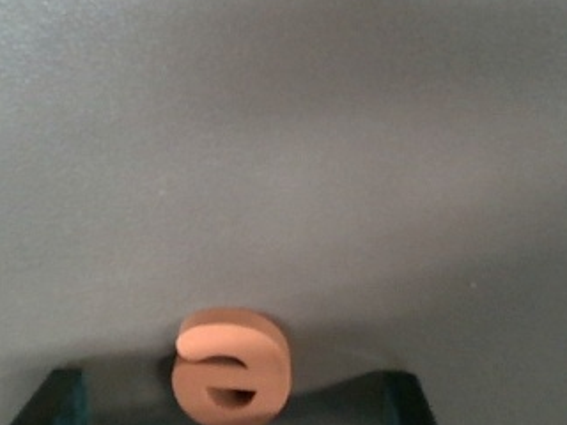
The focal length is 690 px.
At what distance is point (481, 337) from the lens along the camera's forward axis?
15.0cm

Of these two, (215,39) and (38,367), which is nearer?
(215,39)

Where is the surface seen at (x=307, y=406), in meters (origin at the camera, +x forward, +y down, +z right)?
(0.157, 0.043, 0.005)

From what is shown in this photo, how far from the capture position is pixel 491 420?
0.513ft

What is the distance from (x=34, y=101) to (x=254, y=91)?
45mm

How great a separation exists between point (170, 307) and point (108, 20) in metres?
0.06

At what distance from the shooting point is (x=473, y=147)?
0.453ft

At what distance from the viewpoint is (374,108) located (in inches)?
5.37

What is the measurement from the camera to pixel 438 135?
13.8 cm

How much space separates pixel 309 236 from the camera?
0.476 feet

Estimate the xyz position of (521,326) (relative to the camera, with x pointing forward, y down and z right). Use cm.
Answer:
(14.9, 2.4, 5.1)

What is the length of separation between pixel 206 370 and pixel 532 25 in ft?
0.31

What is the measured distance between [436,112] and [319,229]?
0.111 feet

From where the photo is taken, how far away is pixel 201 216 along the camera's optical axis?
0.14 m

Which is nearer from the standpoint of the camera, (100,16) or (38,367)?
(100,16)

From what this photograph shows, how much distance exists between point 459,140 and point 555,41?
2.7 centimetres

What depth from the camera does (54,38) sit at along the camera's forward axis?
5.29 inches

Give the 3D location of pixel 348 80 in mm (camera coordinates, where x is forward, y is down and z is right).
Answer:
(135, -26, 13)

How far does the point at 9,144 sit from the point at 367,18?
0.254 ft

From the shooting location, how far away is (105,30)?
0.13 metres
